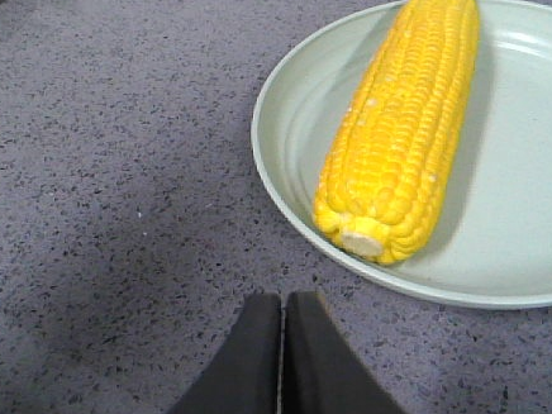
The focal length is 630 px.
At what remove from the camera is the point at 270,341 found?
0.323 ft

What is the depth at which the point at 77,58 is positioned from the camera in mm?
370

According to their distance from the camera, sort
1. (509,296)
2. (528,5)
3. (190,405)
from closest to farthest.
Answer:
(190,405)
(509,296)
(528,5)

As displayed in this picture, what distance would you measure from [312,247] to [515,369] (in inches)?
3.61

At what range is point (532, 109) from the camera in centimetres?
31.0

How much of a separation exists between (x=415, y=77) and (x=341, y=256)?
0.093 meters

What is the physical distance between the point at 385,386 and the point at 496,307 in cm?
4.9

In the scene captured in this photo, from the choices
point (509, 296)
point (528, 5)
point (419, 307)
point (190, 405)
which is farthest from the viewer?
point (528, 5)

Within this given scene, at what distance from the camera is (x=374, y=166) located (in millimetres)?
247

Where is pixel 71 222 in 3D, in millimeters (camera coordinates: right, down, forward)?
(-94, 7, 293)

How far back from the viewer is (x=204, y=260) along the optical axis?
0.273 metres

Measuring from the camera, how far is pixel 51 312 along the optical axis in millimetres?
263

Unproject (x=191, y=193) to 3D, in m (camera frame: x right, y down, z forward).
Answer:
(-0.039, -0.007, 0.298)

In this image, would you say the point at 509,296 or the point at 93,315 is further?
the point at 93,315

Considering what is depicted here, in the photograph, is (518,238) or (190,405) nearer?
(190,405)

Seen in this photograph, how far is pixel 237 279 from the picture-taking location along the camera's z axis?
26.5 cm

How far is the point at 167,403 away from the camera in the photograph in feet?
0.768

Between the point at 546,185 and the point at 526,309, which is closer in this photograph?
the point at 526,309

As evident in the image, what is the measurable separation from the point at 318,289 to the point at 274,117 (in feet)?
0.296

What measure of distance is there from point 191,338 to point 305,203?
0.075 metres

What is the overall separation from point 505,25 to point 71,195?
9.54 inches

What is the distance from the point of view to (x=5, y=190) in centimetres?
30.9

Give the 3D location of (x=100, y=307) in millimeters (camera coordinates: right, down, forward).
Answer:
(-72, 41, 262)
